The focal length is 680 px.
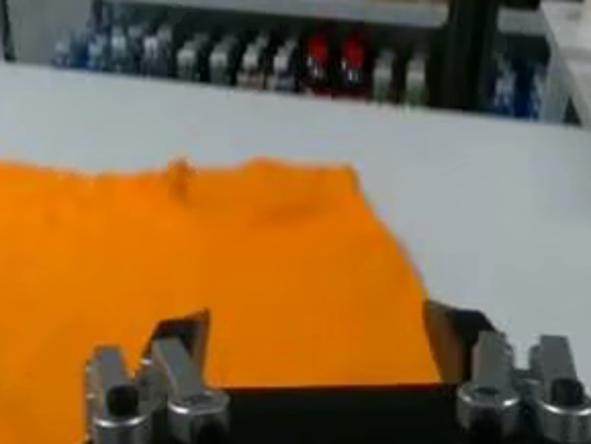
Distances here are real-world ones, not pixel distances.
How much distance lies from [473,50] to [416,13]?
5.80 inches

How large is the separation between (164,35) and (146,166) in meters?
1.030

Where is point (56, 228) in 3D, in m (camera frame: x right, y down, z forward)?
(-0.167, 0.004, 0.477)

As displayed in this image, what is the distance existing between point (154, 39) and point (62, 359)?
120.0 cm

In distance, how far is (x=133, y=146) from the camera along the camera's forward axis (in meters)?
0.590

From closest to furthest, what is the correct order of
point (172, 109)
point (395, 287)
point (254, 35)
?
point (395, 287), point (172, 109), point (254, 35)

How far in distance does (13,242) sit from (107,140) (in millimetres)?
166

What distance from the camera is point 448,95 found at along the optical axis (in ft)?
4.217

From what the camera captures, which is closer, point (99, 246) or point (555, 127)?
point (99, 246)

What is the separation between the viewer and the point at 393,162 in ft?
1.894

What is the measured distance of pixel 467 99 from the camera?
128.3cm

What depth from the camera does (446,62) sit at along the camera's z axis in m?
1.248

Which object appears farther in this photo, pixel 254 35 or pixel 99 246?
pixel 254 35

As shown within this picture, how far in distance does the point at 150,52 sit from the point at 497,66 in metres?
0.752

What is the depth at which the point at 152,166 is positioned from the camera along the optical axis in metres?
0.561

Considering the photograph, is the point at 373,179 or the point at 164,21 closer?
the point at 373,179

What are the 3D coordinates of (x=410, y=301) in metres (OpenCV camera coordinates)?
(0.070, 0.048, 0.417)

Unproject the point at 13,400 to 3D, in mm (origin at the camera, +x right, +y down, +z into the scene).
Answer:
(-139, 87, 342)

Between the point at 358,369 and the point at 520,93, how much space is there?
116.3 centimetres

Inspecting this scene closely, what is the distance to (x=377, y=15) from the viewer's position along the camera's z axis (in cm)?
131.1

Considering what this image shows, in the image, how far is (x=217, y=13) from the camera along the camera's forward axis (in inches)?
63.30

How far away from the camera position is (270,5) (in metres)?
1.335

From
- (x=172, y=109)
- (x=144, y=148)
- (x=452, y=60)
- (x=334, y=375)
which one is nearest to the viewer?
(x=334, y=375)
